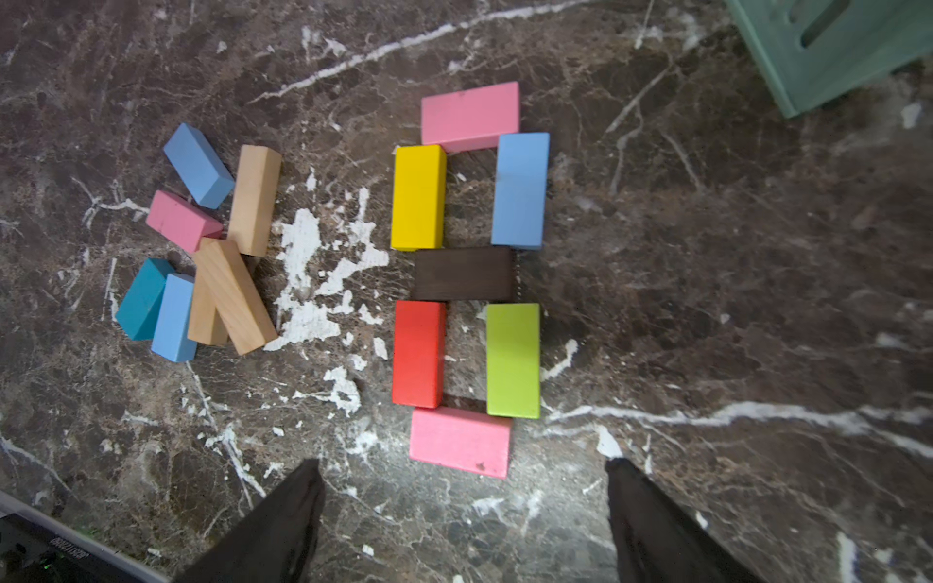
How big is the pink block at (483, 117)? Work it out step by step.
True size ≈ 6.0 cm
Edges: (421, 129), (519, 111)
Size in the image = √((519 − 421)² + (129 − 111)²) = 100 px
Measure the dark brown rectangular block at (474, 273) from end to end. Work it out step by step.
True size ≈ 6.1 cm
Edges: (415, 273), (513, 273)
Size in the image = 513 − 415 = 98 px
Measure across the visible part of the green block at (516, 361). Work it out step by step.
True size ≈ 2.9 cm
Edges: (487, 361), (539, 361)
Size in the image = 539 − 487 = 52 px
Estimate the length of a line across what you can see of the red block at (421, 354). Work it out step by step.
True size ≈ 3.2 cm
Edges: (393, 353), (443, 355)
Size in the image = √((443 − 393)² + (355 − 353)²) = 50 px
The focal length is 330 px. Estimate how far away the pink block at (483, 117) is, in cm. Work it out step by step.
Distance = focal length × true size / size in the image = 330 × 6.0 / 100 = 19.8 cm
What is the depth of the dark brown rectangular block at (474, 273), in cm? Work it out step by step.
Distance = focal length × true size / size in the image = 330 × 6.1 / 98 = 20.5 cm
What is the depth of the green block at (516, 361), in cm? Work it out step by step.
Distance = focal length × true size / size in the image = 330 × 2.9 / 52 = 18.4 cm
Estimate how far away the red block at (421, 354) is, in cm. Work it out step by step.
Distance = focal length × true size / size in the image = 330 × 3.2 / 50 = 21.1 cm
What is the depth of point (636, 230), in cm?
18.4
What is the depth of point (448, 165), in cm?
21.5
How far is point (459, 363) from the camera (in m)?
0.21
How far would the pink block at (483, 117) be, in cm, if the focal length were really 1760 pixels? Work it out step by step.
Distance = focal length × true size / size in the image = 1760 × 6.0 / 100 = 105.6 cm
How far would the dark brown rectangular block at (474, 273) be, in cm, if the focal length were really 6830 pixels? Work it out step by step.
Distance = focal length × true size / size in the image = 6830 × 6.1 / 98 = 425.1 cm
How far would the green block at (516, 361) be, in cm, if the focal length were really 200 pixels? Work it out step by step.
Distance = focal length × true size / size in the image = 200 × 2.9 / 52 = 11.2 cm
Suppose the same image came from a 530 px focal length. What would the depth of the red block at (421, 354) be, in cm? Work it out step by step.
Distance = focal length × true size / size in the image = 530 × 3.2 / 50 = 33.9 cm
